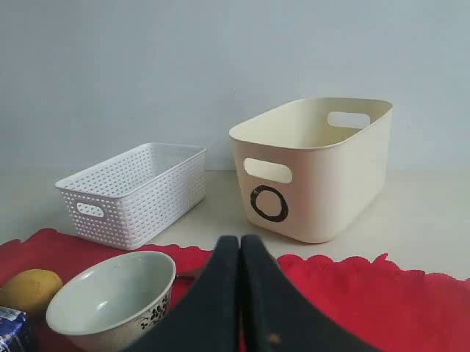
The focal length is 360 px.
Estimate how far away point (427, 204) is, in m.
0.545
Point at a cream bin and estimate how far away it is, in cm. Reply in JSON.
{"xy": [316, 168], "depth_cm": 42.1}
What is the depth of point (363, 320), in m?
0.356
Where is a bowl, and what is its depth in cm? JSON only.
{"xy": [111, 296], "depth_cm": 41.1}
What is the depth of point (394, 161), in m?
0.661
